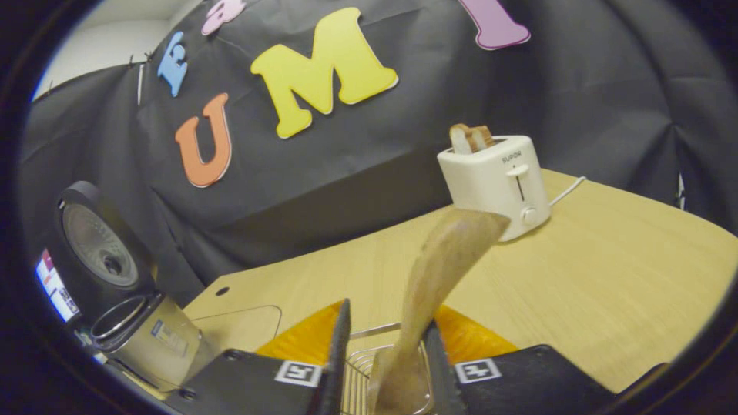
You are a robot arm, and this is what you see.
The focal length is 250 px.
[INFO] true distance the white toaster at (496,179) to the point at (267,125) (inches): 23.1
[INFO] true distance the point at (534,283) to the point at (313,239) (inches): 23.1
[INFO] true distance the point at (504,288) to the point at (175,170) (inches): 42.7
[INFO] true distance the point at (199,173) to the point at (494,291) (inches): 36.2
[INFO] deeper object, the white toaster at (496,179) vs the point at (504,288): white toaster at (496,179)
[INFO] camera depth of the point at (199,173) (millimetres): 734
